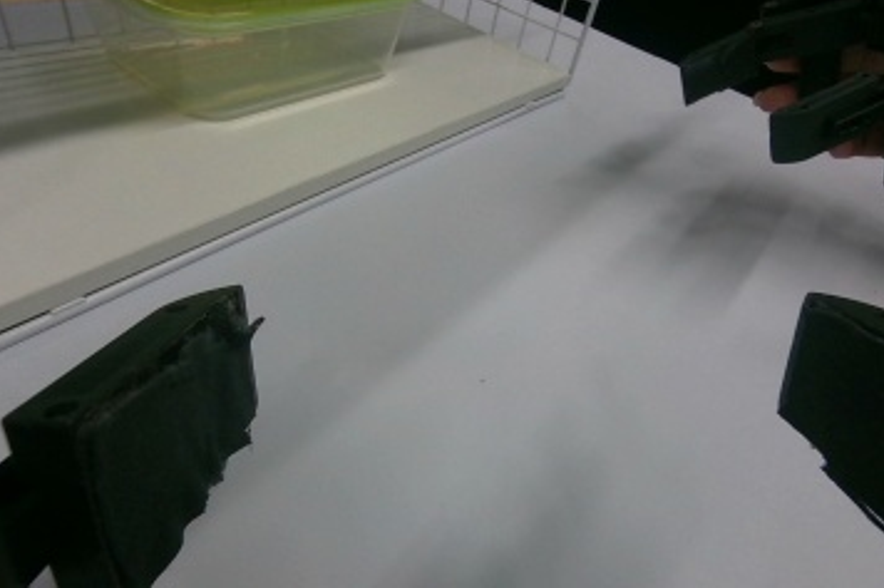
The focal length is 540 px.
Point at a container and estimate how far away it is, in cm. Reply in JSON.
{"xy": [264, 40], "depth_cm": 23.6}
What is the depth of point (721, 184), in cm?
34.9
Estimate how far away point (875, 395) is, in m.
0.073
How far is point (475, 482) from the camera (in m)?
0.162
